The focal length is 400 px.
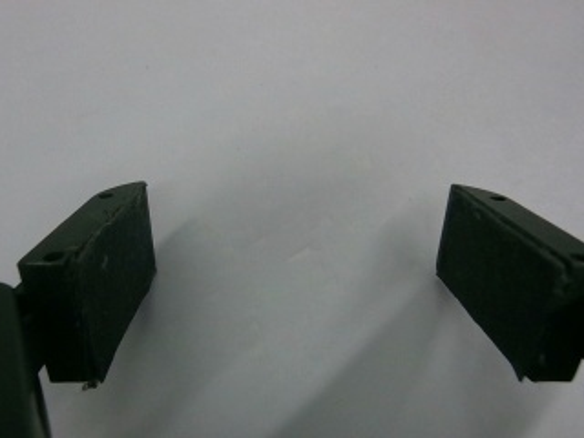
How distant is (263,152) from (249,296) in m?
0.053

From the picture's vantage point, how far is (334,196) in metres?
0.141

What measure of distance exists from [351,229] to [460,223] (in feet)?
0.137

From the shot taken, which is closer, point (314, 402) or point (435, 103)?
point (314, 402)

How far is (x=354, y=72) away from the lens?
0.160 m

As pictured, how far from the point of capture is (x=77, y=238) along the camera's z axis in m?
0.072

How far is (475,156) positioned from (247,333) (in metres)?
0.106

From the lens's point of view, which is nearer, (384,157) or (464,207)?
(464,207)

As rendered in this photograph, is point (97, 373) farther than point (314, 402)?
No

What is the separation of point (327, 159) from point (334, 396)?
0.080m

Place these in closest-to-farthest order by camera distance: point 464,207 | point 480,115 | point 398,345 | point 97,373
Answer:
point 97,373
point 464,207
point 398,345
point 480,115

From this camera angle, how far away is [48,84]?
14.4cm

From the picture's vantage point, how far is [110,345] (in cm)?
7.9

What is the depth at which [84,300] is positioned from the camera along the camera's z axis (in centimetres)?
6.9

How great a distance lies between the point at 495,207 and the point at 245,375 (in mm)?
81

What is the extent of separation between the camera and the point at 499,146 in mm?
154

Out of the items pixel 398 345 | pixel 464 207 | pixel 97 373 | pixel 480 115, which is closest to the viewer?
pixel 97 373

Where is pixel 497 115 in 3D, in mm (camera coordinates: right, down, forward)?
(80, -40, 159)

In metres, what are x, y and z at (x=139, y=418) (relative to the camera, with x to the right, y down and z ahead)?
(-0.043, 0.056, 0.108)

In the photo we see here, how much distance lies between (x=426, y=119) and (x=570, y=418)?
0.346 feet

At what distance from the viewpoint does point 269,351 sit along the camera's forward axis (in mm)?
120

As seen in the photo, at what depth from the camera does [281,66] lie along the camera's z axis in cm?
15.8

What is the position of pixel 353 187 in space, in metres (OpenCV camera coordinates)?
(0.022, -0.011, 0.143)
